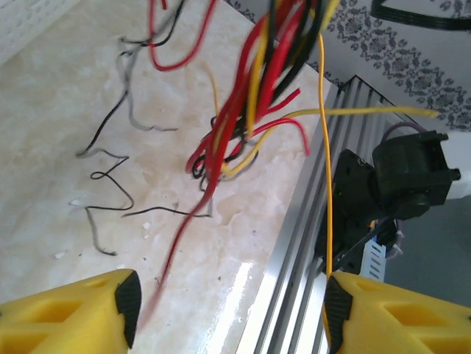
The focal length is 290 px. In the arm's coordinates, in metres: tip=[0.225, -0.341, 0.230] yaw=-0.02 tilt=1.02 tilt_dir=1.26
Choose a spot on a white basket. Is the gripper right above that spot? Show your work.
White basket: at (25, 18)
Where the gripper would land: (134, 316)
Offset right in the image ≈ -0.159 m
Offset up in the image ≈ 0.269 m
Image right, in the arm's axes = (cos(yaw), sin(yaw)) = (cos(-0.02), sin(-0.02)) = (1.000, -0.020)
Image up, in the arm's axes = (-sin(yaw), cos(yaw)) = (0.020, 1.000)
Move = offset right · image right + offset up · image up = -0.159 · (1.000, -0.020) + 0.269 · (0.020, 1.000) = (-0.154, 0.272) m
Goal = tip + move = (0.225, -0.341) + (-0.154, 0.272) = (0.071, -0.069) m
Distance to move = √((-0.154)² + 0.272²) = 0.313 m
Lined up (within 0.02 m)? 0.313 ≥ 0.02, so no
